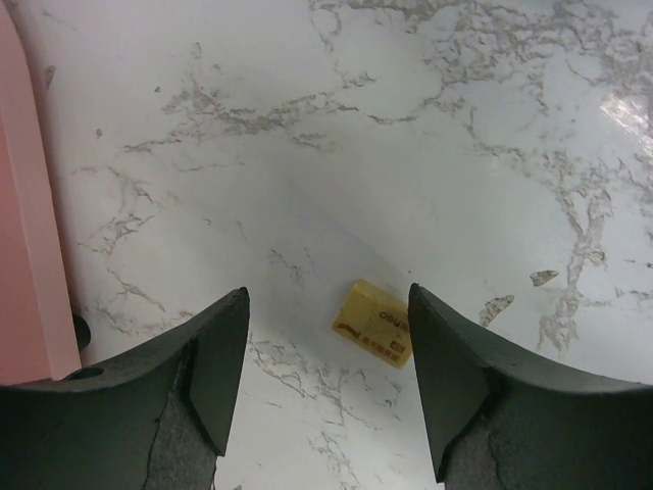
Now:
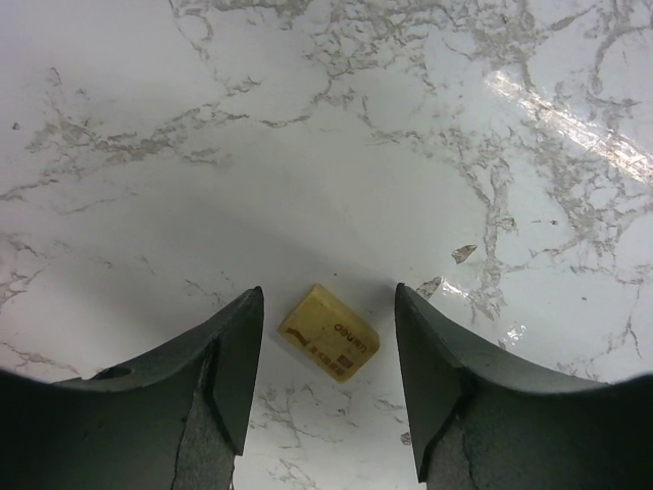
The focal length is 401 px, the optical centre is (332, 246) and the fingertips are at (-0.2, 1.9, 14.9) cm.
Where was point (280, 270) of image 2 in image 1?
[357, 257]
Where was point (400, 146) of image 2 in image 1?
[499, 161]
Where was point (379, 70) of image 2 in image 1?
[493, 84]
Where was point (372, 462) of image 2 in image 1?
[407, 458]
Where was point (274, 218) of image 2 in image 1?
[362, 208]
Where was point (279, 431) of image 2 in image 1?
[326, 405]
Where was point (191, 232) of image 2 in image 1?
[284, 206]
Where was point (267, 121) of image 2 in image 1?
[375, 117]
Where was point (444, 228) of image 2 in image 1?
[527, 249]
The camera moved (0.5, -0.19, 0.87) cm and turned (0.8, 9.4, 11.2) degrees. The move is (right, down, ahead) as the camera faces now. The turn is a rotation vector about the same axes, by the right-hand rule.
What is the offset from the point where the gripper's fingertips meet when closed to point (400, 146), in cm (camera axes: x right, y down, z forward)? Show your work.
In image 1: (499, 161)
Lens distortion: small
Without the rotation = (499, 161) rotated by (-0.8, -9.4, -11.2) degrees = (408, 148)
Parallax in x = 408 - 400 = 8 px, too small to triangulate
Depth: about 14.1 cm
Right of the camera = (x - centre x) * depth / focal length = (400 - 332) * 14.1 / 401 = 2.4 cm
Down from the camera = (y - centre y) * depth / focal length = (146 - 246) * 14.1 / 401 = -3.5 cm
From the fingertips = (right, down, depth) - fingertips = (2.4, -3.5, 14.1) - (-0.2, 1.9, 14.9) = (2.6, -5.4, -0.8) cm
Between the fingers? no
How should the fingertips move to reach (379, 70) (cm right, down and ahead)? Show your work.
In image 1: (493, 84)
Lens distortion: small, but the parallax is too slight for a reliable depth
Depth: about 13.6 cm
Right of the camera = (x - centre x) * depth / focal length = (379 - 332) * 13.6 / 401 = 1.6 cm
Down from the camera = (y - centre y) * depth / focal length = (70 - 246) * 13.6 / 401 = -6.0 cm
From the fingertips = (right, down, depth) - fingertips = (1.6, -6.0, 13.6) - (-0.2, 1.9, 14.9) = (1.8, -7.9, -1.3) cm
Between the fingers? no
